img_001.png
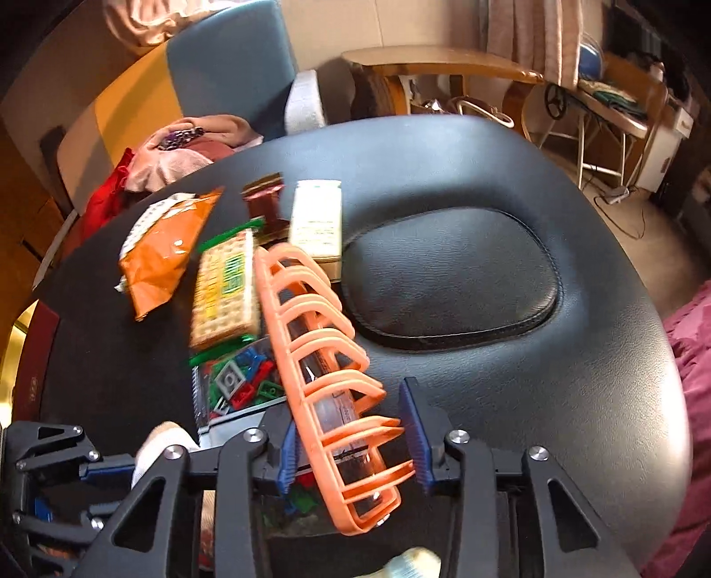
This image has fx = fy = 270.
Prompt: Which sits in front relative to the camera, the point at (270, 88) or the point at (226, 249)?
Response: The point at (226, 249).

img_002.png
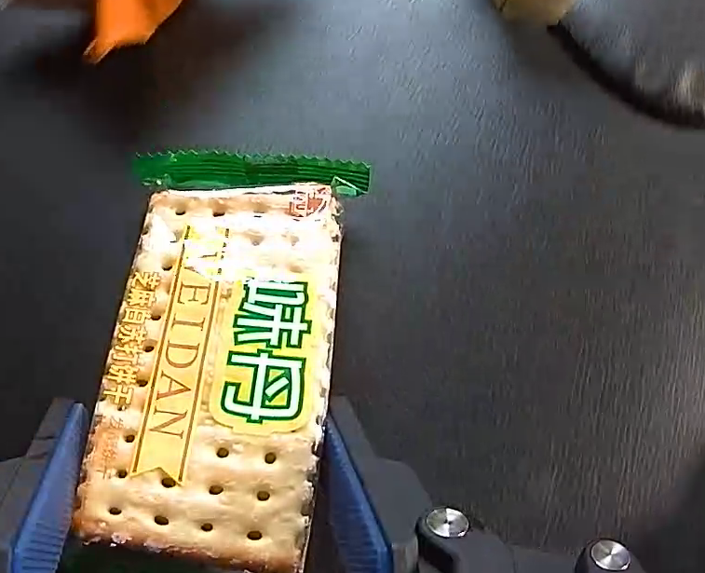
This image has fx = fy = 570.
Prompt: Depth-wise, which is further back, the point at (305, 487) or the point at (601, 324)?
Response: The point at (601, 324).

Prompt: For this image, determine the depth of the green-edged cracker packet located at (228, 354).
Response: 11.5 centimetres.

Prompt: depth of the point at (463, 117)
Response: 17.6 centimetres.

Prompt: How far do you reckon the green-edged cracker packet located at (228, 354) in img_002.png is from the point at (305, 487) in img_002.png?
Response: 3.1 centimetres.

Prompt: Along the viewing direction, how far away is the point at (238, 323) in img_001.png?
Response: 14.5 centimetres.

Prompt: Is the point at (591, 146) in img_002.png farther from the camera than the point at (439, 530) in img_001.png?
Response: Yes.

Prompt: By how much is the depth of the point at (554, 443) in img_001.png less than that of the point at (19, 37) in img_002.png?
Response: 7.7 centimetres.

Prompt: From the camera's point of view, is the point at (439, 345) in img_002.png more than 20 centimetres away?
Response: No.

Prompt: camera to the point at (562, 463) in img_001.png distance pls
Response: 9.8 centimetres.

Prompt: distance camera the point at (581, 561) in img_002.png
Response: 7.8 centimetres.

